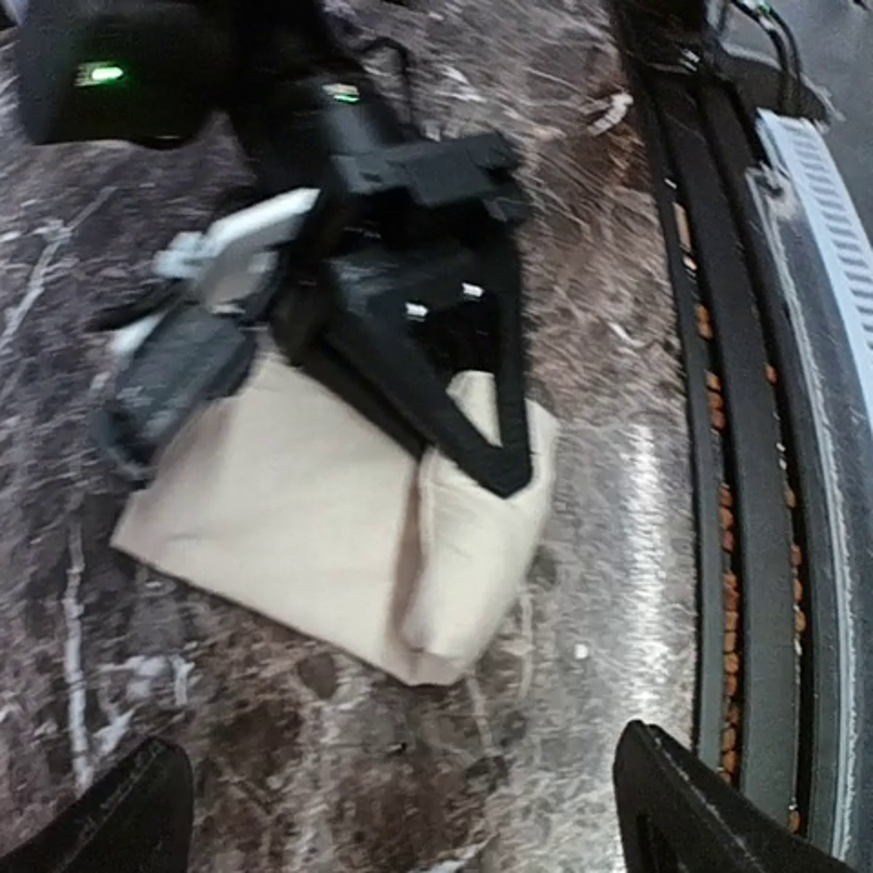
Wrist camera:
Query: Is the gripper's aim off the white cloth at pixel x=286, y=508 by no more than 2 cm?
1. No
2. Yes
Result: 1. No
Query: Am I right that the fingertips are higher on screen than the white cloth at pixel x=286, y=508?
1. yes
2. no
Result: 2. no
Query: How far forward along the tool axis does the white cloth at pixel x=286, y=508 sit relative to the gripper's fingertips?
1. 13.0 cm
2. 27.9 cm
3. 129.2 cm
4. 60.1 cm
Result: 1. 13.0 cm
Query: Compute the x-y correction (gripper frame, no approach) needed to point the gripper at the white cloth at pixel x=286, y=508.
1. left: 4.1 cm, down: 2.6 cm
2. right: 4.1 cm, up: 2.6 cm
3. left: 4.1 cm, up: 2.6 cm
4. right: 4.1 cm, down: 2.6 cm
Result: 1. left: 4.1 cm, down: 2.6 cm
